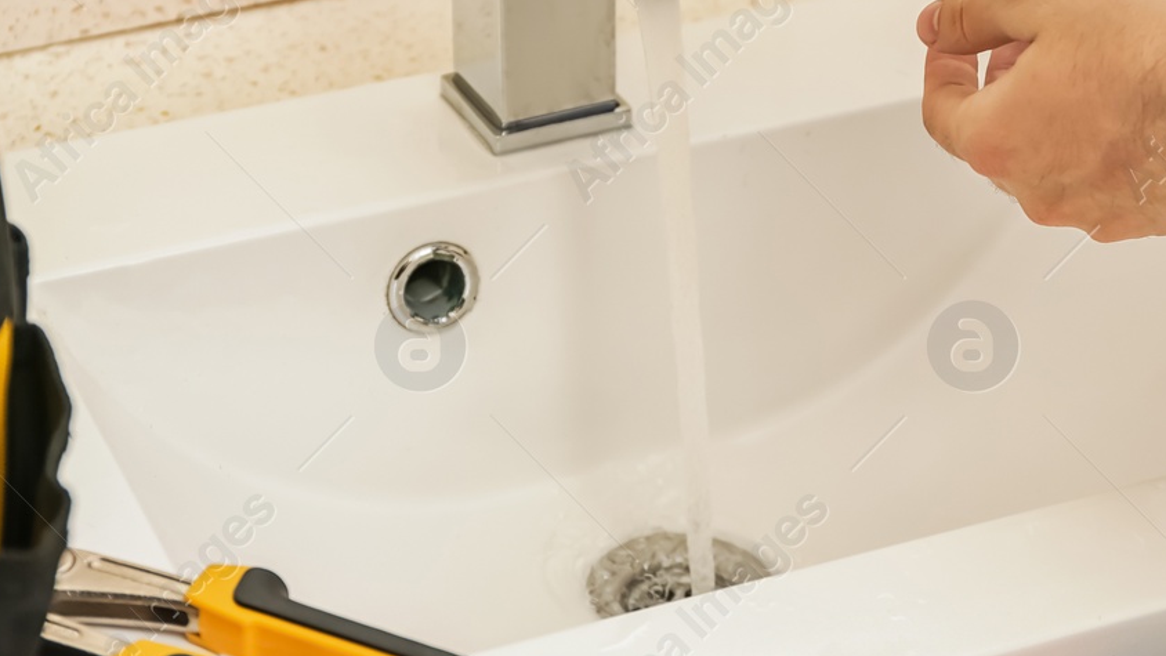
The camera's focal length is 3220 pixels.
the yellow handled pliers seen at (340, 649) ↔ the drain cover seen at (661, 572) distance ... 26 cm
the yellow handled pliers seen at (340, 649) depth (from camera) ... 91 cm
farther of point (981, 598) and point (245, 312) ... point (245, 312)
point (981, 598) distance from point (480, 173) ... 28 cm
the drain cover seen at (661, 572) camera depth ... 115 cm
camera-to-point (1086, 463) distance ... 117 cm
